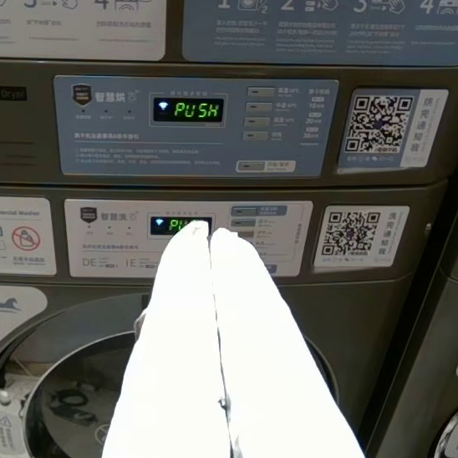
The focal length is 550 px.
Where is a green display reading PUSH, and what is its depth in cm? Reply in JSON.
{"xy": [175, 109], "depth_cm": 54.9}
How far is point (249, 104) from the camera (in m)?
0.549
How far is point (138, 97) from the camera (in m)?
0.541
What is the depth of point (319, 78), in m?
0.539
